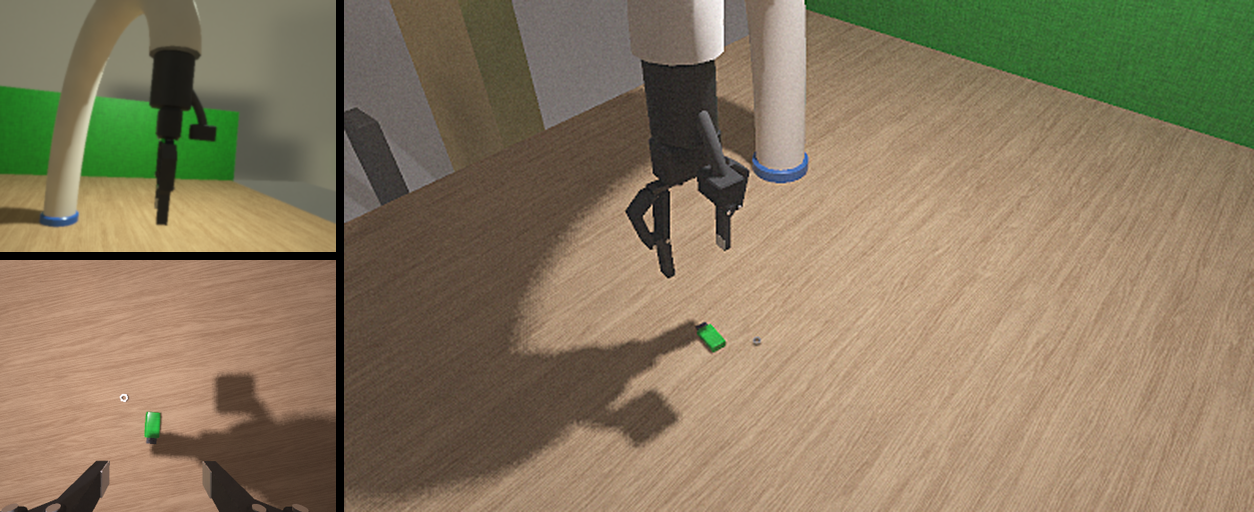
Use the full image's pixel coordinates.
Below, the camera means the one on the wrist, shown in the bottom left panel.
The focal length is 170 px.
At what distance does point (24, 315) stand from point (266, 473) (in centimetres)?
40.3

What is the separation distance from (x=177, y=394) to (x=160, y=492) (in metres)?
0.141

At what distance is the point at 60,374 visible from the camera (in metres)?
0.225

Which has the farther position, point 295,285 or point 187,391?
point 295,285

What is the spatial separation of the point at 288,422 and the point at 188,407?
145 millimetres

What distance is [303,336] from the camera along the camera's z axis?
0.257 m

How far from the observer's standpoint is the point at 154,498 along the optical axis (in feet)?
0.745

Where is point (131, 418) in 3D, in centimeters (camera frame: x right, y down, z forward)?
(-5.3, 4.7, 23.0)

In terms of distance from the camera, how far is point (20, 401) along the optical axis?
21.8cm

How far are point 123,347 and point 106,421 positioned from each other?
0.347ft

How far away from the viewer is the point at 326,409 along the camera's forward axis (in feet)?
0.835

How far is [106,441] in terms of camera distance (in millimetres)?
225

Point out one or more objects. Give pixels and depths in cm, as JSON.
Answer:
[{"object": "plug", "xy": [152, 426], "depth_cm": 22.2}]

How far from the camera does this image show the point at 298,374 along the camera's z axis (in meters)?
0.253

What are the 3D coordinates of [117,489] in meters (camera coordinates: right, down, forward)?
(-0.072, 0.147, 0.223)

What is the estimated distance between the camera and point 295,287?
0.259 meters
